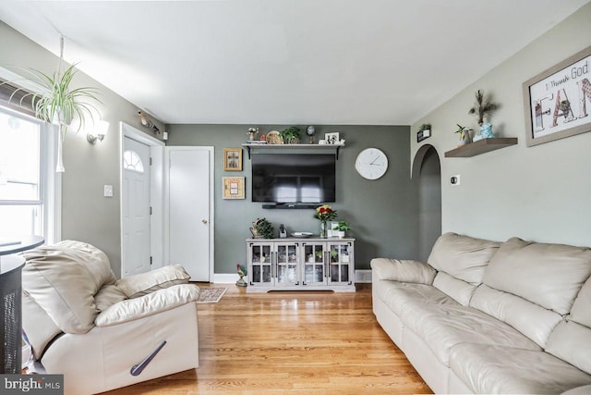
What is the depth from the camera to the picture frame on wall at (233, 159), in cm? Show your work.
Opposite edges: (233, 148), (233, 171)
True size parallel to the image plane ≈ 36.2 cm
Apparent size = 171 − 148 = 23 px
Focal length ≈ 260 px
Distance from the camera = focal length × true size / apparent size = 260 × 36.2 / 23 = 409.2 cm
